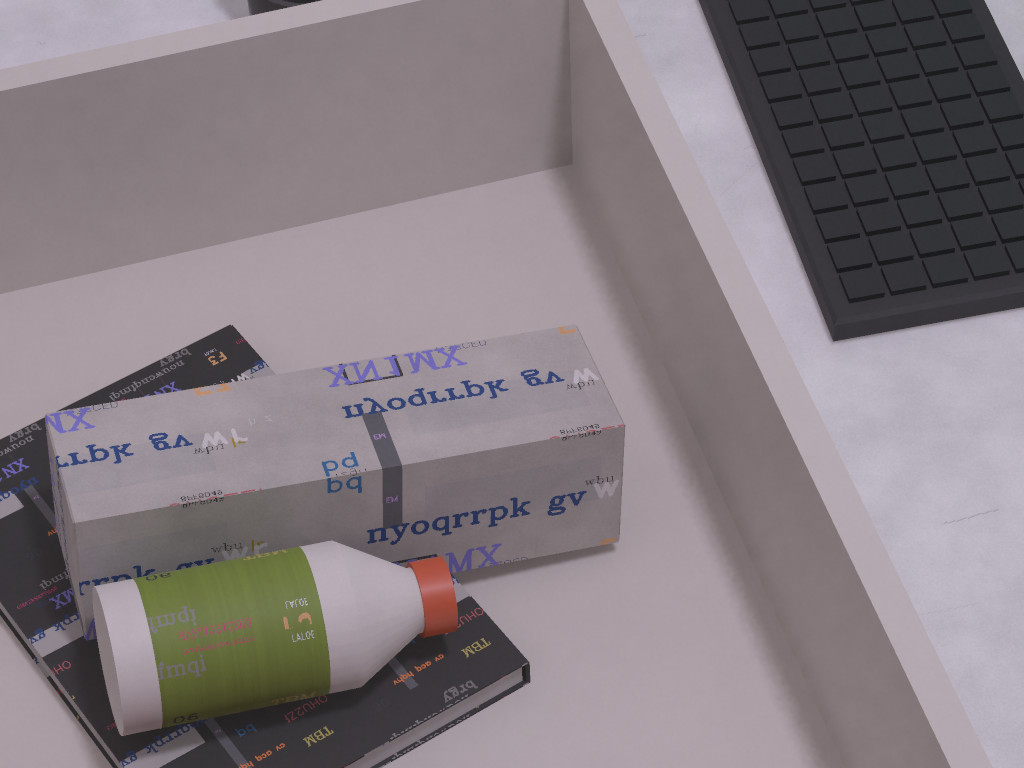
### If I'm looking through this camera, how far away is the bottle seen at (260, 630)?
3.8 ft

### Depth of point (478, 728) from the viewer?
4.0 ft

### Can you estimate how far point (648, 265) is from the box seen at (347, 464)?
0.6 ft

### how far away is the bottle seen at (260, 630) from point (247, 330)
0.8 ft

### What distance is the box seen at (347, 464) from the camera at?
4.0 ft

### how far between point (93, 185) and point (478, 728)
1.0 ft

